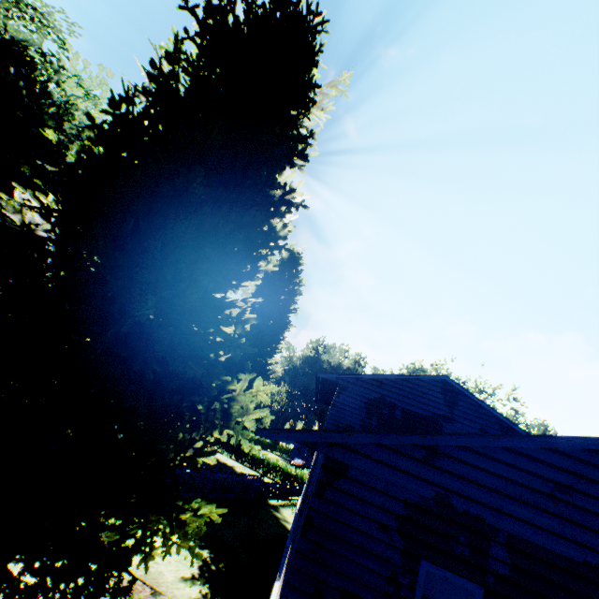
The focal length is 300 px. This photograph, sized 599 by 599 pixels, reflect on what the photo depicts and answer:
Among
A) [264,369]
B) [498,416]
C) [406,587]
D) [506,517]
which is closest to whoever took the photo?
[406,587]

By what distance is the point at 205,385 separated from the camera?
4508 mm

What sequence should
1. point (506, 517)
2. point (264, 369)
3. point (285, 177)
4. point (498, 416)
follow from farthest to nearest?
1. point (264, 369)
2. point (498, 416)
3. point (285, 177)
4. point (506, 517)

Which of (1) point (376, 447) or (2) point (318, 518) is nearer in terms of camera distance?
(2) point (318, 518)

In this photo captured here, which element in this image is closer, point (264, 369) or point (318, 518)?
point (318, 518)

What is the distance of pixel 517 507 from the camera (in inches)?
216

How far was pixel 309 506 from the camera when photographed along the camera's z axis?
5617 millimetres

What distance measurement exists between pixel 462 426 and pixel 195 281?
15.5 meters

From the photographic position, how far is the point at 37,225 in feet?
101

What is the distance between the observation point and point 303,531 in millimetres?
5457

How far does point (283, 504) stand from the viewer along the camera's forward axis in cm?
2272

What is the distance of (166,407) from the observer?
5.24 metres

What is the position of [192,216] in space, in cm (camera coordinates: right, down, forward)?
(-201, -155, 562)

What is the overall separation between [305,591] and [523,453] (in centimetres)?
477

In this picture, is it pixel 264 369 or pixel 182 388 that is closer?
pixel 182 388

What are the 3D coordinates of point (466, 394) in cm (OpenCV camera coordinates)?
(856, 487, 1535)

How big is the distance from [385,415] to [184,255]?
13713mm

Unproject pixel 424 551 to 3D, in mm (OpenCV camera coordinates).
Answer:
(2193, 4428, 5258)

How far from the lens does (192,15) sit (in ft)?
20.5

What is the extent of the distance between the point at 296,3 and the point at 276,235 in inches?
251

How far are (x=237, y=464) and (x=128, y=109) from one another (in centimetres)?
3476

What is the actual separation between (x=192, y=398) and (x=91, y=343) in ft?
6.96

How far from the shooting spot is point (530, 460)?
5797 mm
